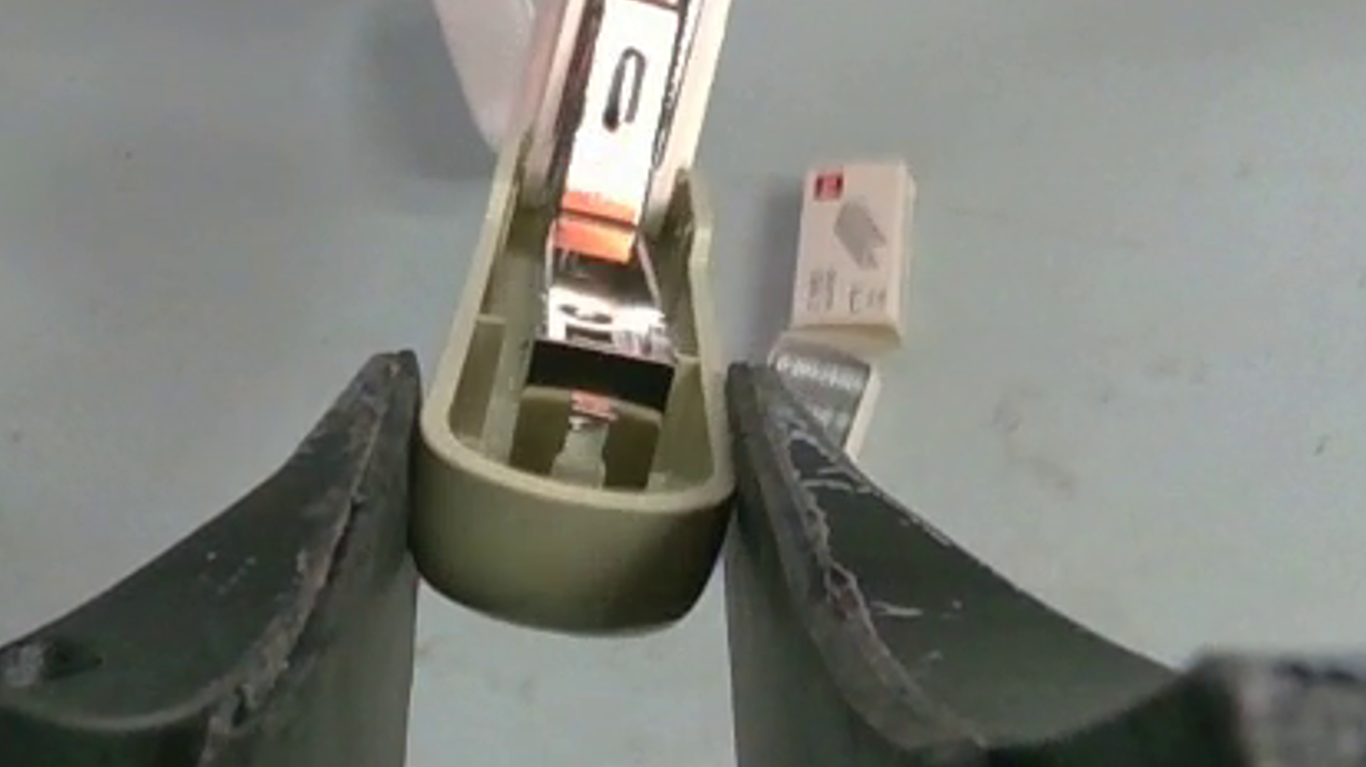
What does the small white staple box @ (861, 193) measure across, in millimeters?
~32 mm
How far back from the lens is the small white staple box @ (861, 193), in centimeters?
~42.6 cm
